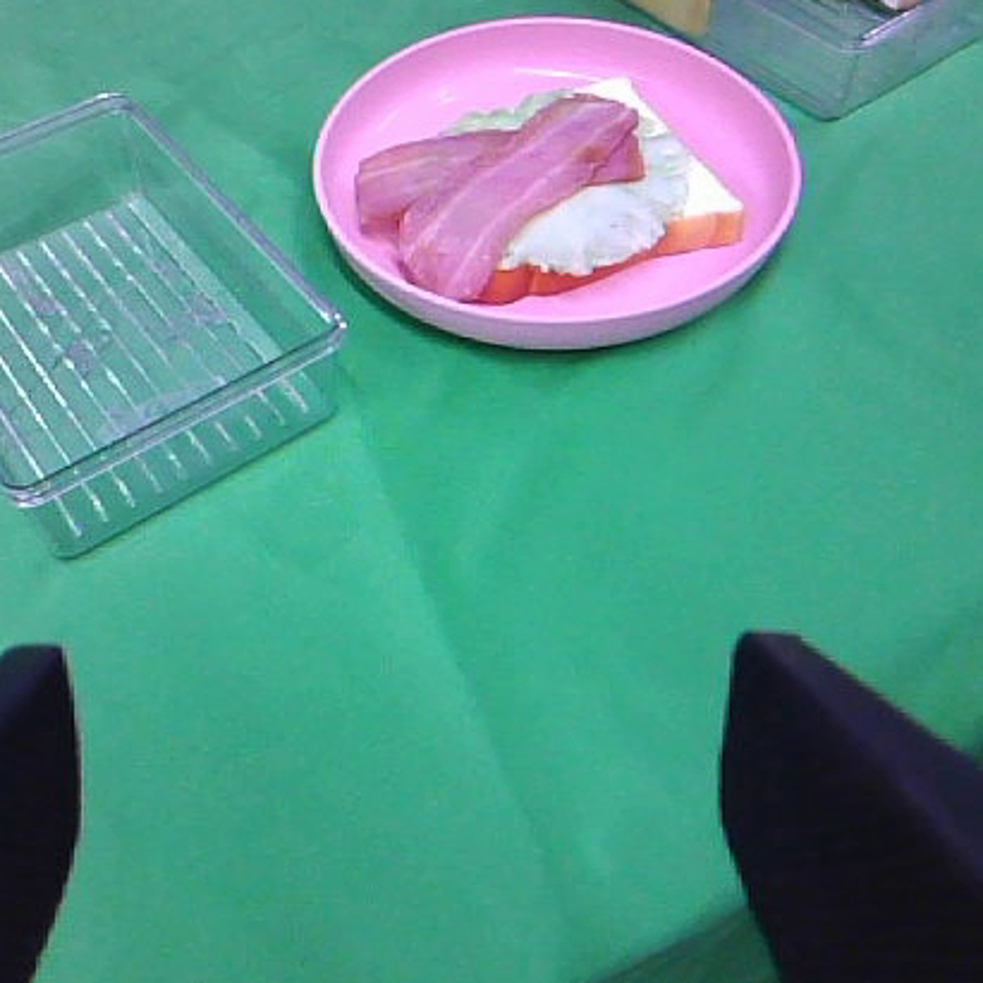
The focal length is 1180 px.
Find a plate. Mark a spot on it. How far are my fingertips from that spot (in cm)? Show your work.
Where the fingertips would meet: at (394, 721), depth ≈ 12.1 cm
Plate: at (450, 75), depth ≈ 58.0 cm
Forward = object depth - fingertip depth = 58.0 - 12.1 = 45.9 cm
Right of the fingertips ≈ 2.7 cm
Down from the fingertips ≈ -19.7 cm
Total distance = √(forward² + right² + down²) = √(45.9² + 2.7² + (-19.7)²) = 50.0 cm
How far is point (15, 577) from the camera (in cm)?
42.4
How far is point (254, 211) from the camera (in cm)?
54.9
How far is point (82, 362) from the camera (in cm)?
49.1
